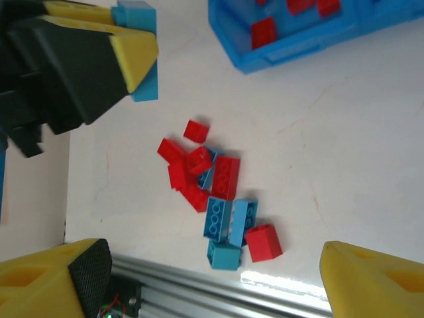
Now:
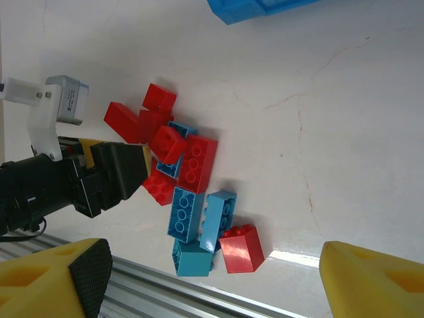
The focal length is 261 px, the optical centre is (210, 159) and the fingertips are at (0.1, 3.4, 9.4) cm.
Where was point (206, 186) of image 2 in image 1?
[234, 195]
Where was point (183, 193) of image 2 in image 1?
[216, 201]
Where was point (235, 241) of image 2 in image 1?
[257, 235]
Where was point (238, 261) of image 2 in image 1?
[260, 251]
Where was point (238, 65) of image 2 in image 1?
[255, 103]
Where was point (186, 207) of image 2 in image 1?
[218, 212]
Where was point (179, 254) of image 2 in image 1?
[212, 252]
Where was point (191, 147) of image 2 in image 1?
[219, 164]
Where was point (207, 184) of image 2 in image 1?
[235, 193]
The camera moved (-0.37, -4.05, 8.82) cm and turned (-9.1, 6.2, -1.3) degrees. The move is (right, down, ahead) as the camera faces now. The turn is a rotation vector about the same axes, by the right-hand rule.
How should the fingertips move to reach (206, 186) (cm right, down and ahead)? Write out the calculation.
Same point in image 1: (234, 195)
Lens distortion: small
Corrected for the turn = (234, 195) rotated by (9.1, -6.2, 1.3) degrees = (205, 153)
Shift in y = 153 - 186 = -33 px
Pixels from centre = 153 - 159 = -6 px
Depth = (focal length * move down - pixels from centre * move ahead) / shift = (261 * (-4.05) - (-6) * 8.82) / (-33) = (-1057.05 - (-52.92)) / (-33) = -1004.13 / (-33) = 30.4 cm
Right of the camera = (x - centre x) * depth / focal length = (206 - 210) * 30.4 / 261 = -0.5 cm
Down from the camera = (y - centre y) * depth / focal length = (186 - 159) * 30.4 / 261 = 3.1 cm
From the fingertips = (right, down, depth) - fingertips = (-0.5, 3.1, 30.4) - (0.1, 3.4, 9.4) = (-0.6, -0.3, 21.0) cm
Between the fingers? no
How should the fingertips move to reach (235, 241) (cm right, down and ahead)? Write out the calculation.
Same point in image 1: (257, 235)
Lens distortion: small
Corrected for the turn = (257, 235) rotated by (9.1, -6.2, 1.3) degrees = (226, 192)
Shift in y = 192 - 241 = -49 px
Pixels from centre = 192 - 159 = 33 px
Depth = (focal length * move down - pixels from centre * move ahead) / shift = (261 * (-4.05) - 33 * 8.82) / (-49) = (-1057.05 - 291.06) / (-49) = -1348.11 / (-49) = 27.5 cm
Right of the camera = (x - centre x) * depth / focal length = (235 - 210) * 27.5 / 261 = 2.6 cm
Down from the camera = (y - centre y) * depth / focal length = (241 - 159) * 27.5 / 261 = 8.6 cm
From the fingertips = (right, down, depth) - fingertips = (2.6, 8.6, 27.5) - (0.1, 3.4, 9.4) = (2.5, 5.2, 18.1) cm
Between the fingers? no
